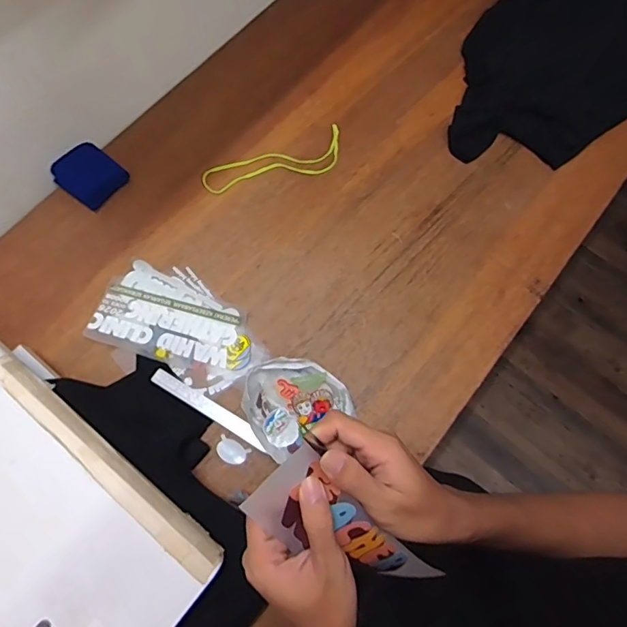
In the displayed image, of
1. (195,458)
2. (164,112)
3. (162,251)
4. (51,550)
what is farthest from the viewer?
(164,112)

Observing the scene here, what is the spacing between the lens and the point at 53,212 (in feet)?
3.202

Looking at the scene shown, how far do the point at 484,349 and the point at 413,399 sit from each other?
0.165 meters

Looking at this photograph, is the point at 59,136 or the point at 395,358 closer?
the point at 395,358

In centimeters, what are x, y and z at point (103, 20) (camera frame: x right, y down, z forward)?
(-39.6, -55.3, 88.7)

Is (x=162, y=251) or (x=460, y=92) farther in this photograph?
(x=460, y=92)

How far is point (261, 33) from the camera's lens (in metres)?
1.120

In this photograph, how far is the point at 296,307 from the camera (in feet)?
2.953

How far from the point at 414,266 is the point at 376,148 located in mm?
280

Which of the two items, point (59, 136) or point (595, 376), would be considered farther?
point (595, 376)

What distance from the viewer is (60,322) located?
0.884 meters

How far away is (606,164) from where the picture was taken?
1003 mm

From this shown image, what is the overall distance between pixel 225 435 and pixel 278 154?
1.935 ft

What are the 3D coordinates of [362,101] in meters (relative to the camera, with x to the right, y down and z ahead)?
(0.111, -0.474, 1.055)

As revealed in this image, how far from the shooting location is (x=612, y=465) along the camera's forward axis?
5.301 ft

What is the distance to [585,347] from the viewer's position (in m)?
1.744

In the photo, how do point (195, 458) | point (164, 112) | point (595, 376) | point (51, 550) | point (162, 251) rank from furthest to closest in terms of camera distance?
1. point (595, 376)
2. point (164, 112)
3. point (162, 251)
4. point (195, 458)
5. point (51, 550)

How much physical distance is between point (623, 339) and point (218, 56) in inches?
66.78

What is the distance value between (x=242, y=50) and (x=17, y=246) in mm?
665

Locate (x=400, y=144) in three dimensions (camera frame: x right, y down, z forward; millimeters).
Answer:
(188, -366, 1018)

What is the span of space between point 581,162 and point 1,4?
113.2 centimetres

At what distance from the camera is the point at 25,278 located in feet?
3.044

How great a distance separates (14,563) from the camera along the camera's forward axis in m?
0.601
